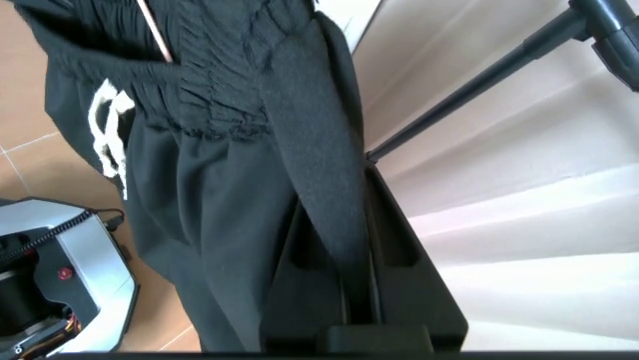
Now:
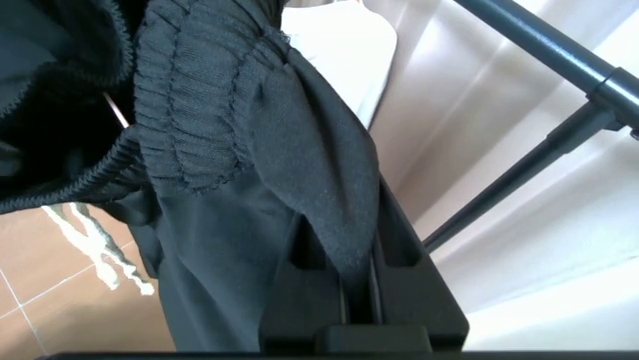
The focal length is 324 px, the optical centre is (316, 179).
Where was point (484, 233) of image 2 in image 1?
[453, 147]
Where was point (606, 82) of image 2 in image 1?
out of view
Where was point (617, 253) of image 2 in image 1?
[556, 174]
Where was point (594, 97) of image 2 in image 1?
[574, 3]
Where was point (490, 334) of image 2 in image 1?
[435, 236]
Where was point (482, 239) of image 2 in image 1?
[450, 152]
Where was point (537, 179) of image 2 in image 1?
[513, 101]
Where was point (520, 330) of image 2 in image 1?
[460, 234]
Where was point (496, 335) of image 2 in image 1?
[440, 237]
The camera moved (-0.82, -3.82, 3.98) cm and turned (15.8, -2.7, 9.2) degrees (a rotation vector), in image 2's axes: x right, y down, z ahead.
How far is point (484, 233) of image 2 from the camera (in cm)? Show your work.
Same point in image 1: (453, 147)
Lens distortion: small
Without the rotation = (453, 147) rotated by (-15.8, 2.7, -9.2) degrees = (472, 213)
Parallax in y = 213 − 233 = -20 px
Pixels from centre = 213 − 179 = 34 px
Depth = (focal length × move down − pixels from centre × move ahead) / parallax = (324 × (-3.82) − 34 × 3.98) / (-20) = (-1237.68 − 135.32) / (-20) = -1373 / (-20) = 68.7 cm
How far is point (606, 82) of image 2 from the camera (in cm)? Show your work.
Same point in image 1: out of view, so can't triangulate
Depth ≈ 23.8 cm
